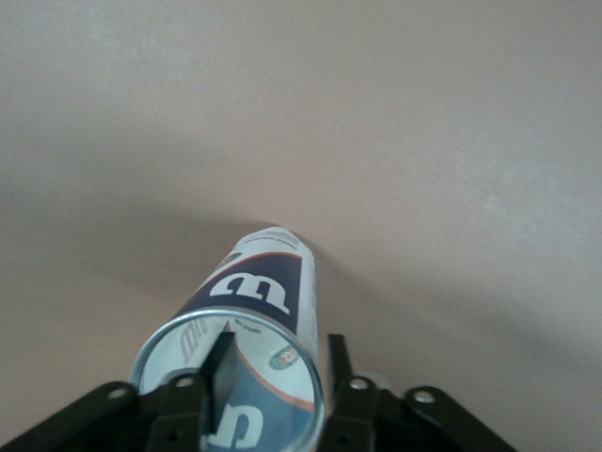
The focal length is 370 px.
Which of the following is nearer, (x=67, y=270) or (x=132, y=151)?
(x=132, y=151)

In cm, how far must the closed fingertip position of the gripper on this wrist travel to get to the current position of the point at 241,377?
4.6

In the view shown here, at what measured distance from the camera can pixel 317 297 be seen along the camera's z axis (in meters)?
0.345

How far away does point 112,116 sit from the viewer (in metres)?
0.323

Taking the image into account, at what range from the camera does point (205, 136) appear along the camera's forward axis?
1.059 feet

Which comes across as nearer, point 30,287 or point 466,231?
point 466,231

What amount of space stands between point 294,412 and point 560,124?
0.318 m

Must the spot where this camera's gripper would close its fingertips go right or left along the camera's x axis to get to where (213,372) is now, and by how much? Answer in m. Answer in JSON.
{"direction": "left", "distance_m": 0.021}

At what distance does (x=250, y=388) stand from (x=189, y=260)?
17.8cm

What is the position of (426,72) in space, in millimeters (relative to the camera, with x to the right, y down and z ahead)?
(104, -134, 307)

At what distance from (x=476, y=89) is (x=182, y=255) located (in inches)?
11.83

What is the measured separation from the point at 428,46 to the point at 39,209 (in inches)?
14.97

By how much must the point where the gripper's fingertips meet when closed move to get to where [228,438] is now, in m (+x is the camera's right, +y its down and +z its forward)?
(-0.025, 0.035, 0.005)

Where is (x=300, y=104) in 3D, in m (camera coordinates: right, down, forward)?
(-0.003, -0.109, 0.316)

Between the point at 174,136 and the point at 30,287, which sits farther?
the point at 30,287

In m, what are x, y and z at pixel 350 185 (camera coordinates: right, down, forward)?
(0.041, -0.039, 0.326)

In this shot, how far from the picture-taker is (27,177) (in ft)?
1.099

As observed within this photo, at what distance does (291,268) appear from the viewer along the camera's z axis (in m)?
0.219

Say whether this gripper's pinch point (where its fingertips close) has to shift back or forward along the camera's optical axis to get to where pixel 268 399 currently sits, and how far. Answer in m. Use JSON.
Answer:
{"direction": "forward", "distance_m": 0.026}

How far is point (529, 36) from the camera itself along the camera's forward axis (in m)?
0.300

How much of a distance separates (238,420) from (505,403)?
0.997 feet

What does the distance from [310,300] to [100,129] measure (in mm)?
256

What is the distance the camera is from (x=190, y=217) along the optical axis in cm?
33.6

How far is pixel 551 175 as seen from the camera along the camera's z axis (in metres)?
0.319

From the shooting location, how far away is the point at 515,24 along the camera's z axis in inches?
11.76
